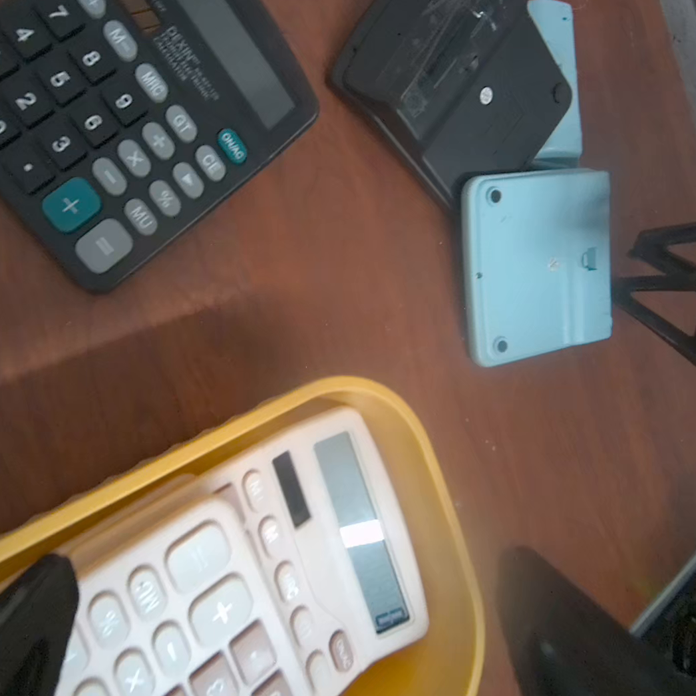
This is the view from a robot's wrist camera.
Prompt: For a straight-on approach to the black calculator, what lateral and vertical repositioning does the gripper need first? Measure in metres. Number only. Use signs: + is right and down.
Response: -0.077, -0.079

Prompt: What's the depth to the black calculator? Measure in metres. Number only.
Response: 0.203

